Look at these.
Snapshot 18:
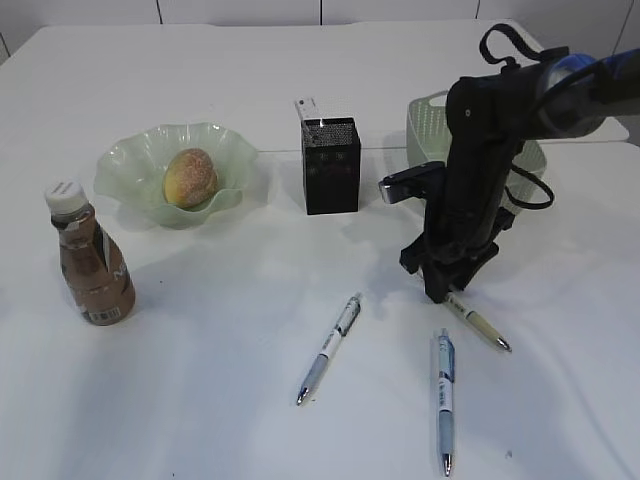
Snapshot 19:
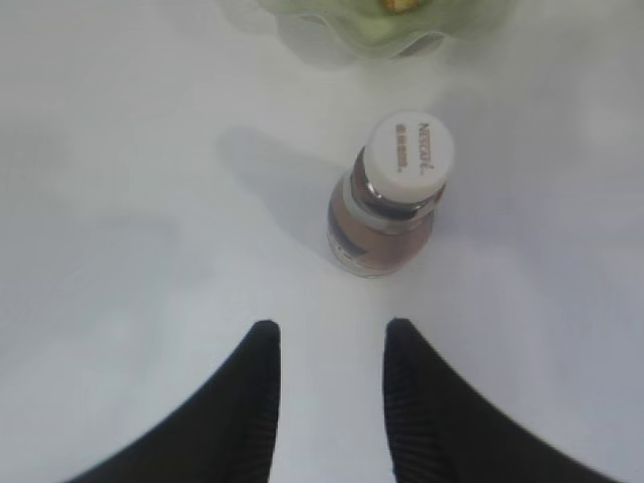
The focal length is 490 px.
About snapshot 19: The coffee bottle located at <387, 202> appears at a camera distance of 19 cm.
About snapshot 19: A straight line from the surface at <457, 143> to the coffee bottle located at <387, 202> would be 18 cm long.
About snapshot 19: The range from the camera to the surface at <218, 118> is 36 cm.
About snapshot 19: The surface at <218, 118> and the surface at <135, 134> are 6 cm apart.
